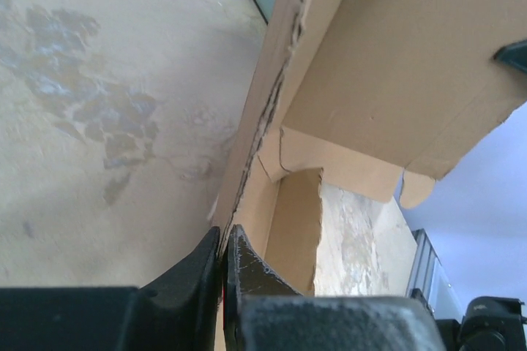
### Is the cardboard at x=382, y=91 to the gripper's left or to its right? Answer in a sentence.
From the hand's current position, the cardboard at x=382, y=91 is to the right.

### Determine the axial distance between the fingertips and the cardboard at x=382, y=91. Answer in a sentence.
For the fingertips to be even with the cardboard at x=382, y=91, the arm must advance 0.218 metres.

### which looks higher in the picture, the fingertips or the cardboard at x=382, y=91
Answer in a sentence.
In the picture, the cardboard at x=382, y=91 appears higher than the fingertips.

